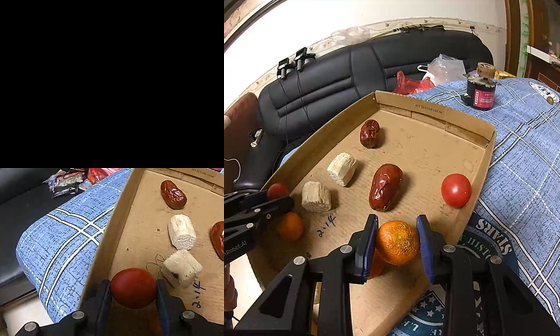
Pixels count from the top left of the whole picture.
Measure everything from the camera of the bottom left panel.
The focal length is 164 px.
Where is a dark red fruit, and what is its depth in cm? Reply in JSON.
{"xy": [133, 288], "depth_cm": 10.2}
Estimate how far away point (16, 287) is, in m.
0.543
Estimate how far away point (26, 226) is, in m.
0.613
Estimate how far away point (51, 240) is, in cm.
16.2
